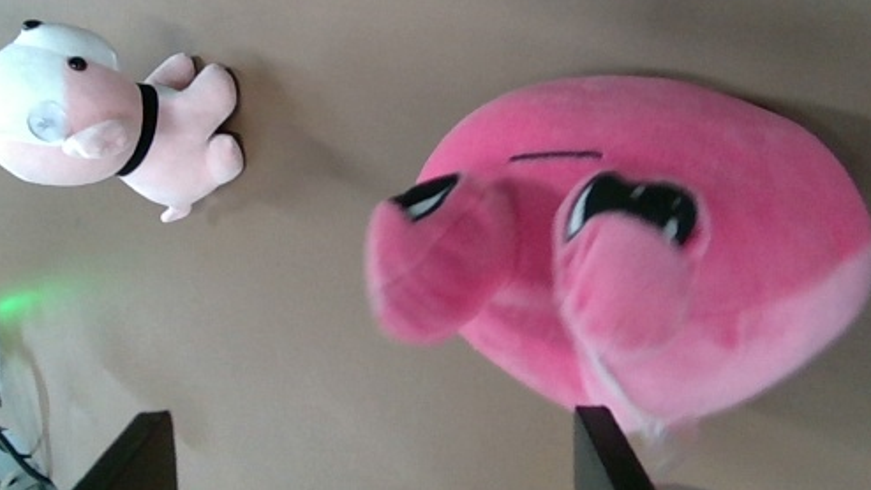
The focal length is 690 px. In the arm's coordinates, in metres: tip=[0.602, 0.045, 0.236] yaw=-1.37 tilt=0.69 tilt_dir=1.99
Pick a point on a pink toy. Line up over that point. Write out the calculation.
Pink toy: at (646, 244)
Where the gripper would land: (553, 293)
Error right in the picture ≈ 0.026 m
Error up in the picture ≈ 0.019 m
Picture right, in the arm's axes = (cos(yaw), sin(yaw)) = (cos(-1.37), sin(-1.37)) = (0.199, -0.980)
Picture up, in the arm's axes = (-sin(yaw), cos(yaw)) = (0.980, 0.199)
Move = error right · picture right + error up · picture up = 0.026 · (0.199, -0.980) + 0.019 · (0.980, 0.199) = (0.024, -0.022) m
New position = tip + move = (0.602, 0.045) + (0.024, -0.022) = (0.626, 0.023) m
Distance to move = √(0.024² + (-0.022)²) = 0.033 m
Lined up before moving (within 0.02 m)? 0.033 ≥ 0.02, so no
